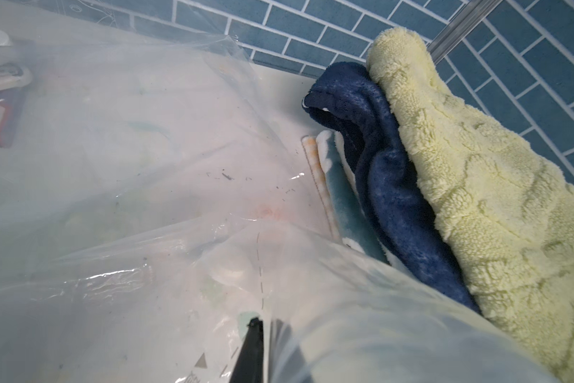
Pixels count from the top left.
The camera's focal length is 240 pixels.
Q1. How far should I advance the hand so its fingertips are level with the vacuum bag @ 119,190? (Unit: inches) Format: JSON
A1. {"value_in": 6.5}

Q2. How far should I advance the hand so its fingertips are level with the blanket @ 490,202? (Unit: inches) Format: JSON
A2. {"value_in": 4.3}

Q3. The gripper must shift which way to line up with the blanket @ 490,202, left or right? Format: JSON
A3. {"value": "right"}

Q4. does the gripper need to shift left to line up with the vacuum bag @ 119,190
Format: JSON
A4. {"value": true}

